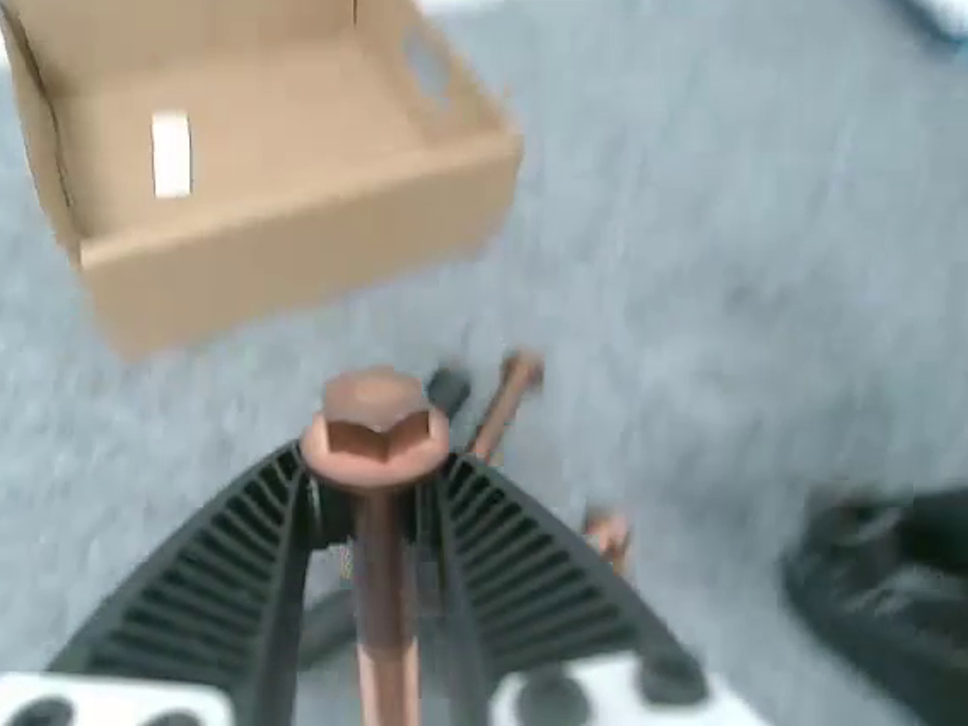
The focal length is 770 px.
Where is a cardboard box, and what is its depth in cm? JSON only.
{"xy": [328, 154], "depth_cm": 41.2}
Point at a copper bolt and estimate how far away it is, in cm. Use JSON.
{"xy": [521, 368], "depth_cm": 33.3}
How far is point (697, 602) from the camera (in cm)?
29.4
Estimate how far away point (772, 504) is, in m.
0.322
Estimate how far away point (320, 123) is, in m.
0.424
